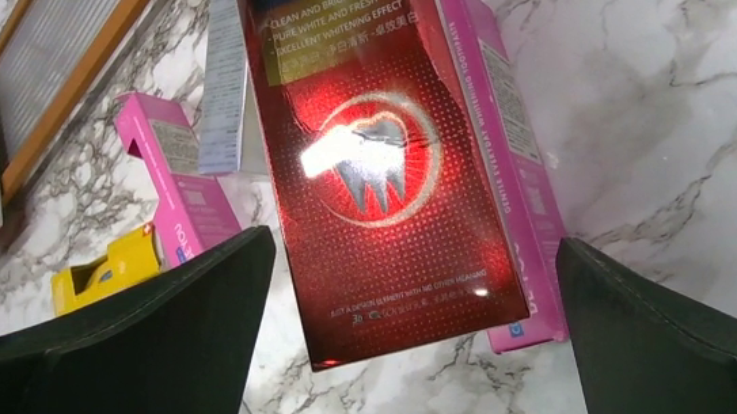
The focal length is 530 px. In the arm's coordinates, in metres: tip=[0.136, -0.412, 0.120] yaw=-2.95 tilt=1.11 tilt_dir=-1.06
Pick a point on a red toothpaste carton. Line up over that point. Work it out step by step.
Red toothpaste carton: pixel (402, 264)
Where the gripper would land: (408, 252)
Error right in the image ≈ 0.010 m
Error up in the image ≈ -0.003 m
Image right, in the arm's axes = (cos(yaw), sin(yaw)) = (cos(-2.95), sin(-2.95)) = (-0.982, -0.190)
Image up, in the arm's axes = (-sin(yaw), cos(yaw)) = (0.190, -0.982)
Move = error right × image right + error up × image up = 0.010 × (-0.982, -0.190) + (-0.003) × (0.190, -0.982) = (-0.010, 0.001) m
New position = tip + move = (0.136, -0.412) + (-0.010, 0.001) = (0.126, -0.411) m
Length of the move = √((-0.010)² + 0.001²) = 0.010 m
Lined up before moving (within 0.02 m)? 0.010 < 0.02, so yes
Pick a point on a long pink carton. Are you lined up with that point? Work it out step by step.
Long pink carton: pixel (513, 159)
Where the gripper would land: (408, 252)
Error right in the image ≈ 0.002 m
Error up in the image ≈ 0.038 m
Image right, in the arm's axes = (cos(yaw), sin(yaw)) = (cos(-2.95), sin(-2.95)) = (-0.982, -0.190)
Image up, in the arm's axes = (-sin(yaw), cos(yaw)) = (0.190, -0.982)
Move = error right × image right + error up × image up = 0.002 × (-0.982, -0.190) + 0.038 × (0.190, -0.982) = (0.005, -0.038) m
New position = tip + move = (0.136, -0.412) + (0.005, -0.038) = (0.141, -0.450) m
Length of the move = √(0.005² + (-0.038)²) = 0.038 m
Lined up (within 0.02 m)? 0.038 ≥ 0.02, so no
